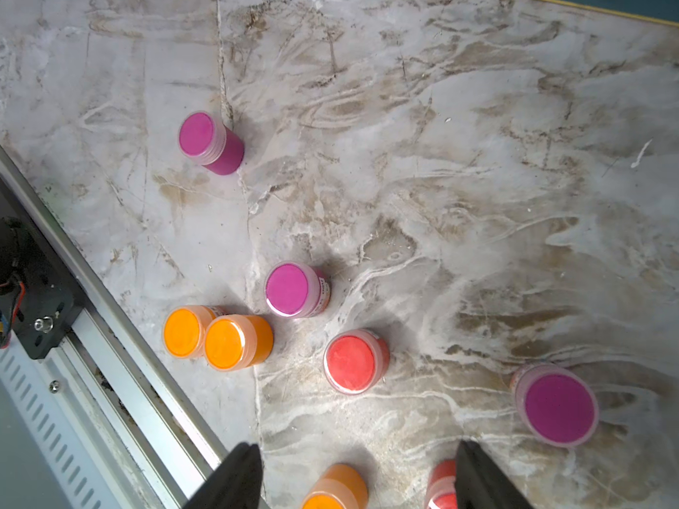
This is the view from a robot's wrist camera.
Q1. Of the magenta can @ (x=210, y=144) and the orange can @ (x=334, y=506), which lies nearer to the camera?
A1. orange can

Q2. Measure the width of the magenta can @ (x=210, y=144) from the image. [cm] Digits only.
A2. 3.2

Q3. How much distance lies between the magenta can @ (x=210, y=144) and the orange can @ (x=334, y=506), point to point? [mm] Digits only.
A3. 227

